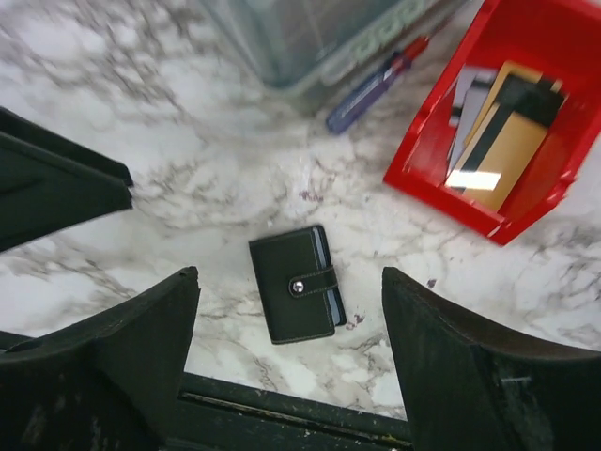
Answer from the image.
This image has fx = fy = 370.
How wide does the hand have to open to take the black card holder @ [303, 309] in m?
That'd be about 0.077 meters.

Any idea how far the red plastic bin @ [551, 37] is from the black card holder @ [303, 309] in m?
About 0.314 meters apart.

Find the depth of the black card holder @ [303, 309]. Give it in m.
Looks like 0.351 meters.

